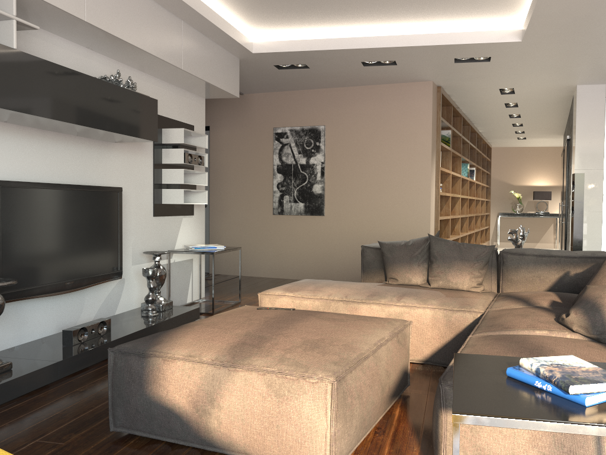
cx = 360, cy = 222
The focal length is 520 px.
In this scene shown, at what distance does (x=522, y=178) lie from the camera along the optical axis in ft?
42.4

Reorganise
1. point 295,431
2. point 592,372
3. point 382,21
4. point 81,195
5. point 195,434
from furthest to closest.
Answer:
point 382,21 → point 81,195 → point 195,434 → point 295,431 → point 592,372

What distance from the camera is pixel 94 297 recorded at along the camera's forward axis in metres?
3.87

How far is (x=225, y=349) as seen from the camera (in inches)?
83.2

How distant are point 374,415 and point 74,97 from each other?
2515 mm

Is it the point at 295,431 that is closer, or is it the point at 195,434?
the point at 295,431

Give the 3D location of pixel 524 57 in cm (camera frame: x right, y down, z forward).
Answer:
(165, -165, 521)

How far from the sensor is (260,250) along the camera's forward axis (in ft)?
23.4

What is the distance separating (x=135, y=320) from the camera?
12.8 ft

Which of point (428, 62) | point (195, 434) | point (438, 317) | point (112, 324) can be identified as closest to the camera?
point (195, 434)

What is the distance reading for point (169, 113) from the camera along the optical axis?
190 inches

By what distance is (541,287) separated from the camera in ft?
11.8

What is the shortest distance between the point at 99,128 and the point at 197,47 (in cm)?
156

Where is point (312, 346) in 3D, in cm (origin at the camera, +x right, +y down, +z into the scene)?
(-20, 51, 212)

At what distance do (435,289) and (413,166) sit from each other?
3.02 metres

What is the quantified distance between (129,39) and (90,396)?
7.75ft

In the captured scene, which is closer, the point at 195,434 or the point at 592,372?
the point at 592,372

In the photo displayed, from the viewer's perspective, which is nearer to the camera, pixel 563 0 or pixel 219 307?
pixel 563 0

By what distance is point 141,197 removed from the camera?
442 centimetres

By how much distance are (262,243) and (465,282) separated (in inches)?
161

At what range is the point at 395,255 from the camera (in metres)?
3.83

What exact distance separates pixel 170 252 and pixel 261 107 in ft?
10.7

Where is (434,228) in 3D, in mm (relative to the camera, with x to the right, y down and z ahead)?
(924, 83, 6520)
